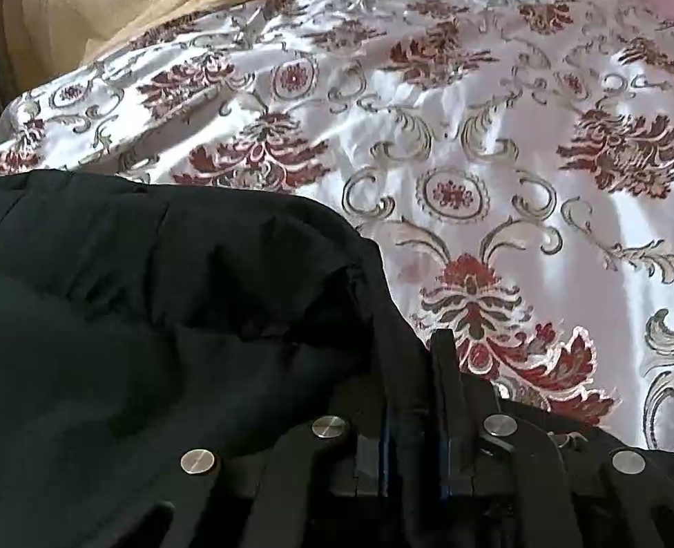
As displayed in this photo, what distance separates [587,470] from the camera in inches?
2.46

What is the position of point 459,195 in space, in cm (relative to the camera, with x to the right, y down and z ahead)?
(10.3, -6.7, 34.9)

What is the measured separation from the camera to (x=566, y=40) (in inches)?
22.53

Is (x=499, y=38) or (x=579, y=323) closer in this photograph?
(x=579, y=323)

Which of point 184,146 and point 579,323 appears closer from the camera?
point 579,323

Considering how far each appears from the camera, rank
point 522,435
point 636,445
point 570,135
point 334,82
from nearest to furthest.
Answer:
point 522,435
point 636,445
point 570,135
point 334,82

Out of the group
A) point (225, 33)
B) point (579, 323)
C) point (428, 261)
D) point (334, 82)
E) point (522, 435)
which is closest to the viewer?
point (522, 435)

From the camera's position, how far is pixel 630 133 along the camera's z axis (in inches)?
14.55

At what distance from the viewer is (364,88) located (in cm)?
49.5

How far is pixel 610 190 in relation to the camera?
32.4 centimetres

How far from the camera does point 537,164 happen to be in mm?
368

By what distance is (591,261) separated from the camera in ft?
0.915

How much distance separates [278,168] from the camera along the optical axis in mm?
401

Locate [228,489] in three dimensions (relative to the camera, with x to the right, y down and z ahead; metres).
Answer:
(-0.020, 0.038, 0.068)

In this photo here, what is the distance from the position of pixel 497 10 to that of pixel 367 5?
0.332 meters

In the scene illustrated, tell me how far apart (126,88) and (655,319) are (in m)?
0.701

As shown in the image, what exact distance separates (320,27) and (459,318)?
691 millimetres

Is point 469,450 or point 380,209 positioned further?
point 380,209

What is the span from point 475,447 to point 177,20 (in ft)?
3.016

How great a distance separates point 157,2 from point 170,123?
63.6 cm

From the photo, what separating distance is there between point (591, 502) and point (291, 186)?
1.170 ft

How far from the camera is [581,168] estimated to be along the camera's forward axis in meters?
0.353

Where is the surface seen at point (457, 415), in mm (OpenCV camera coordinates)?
(23, 29, 80)
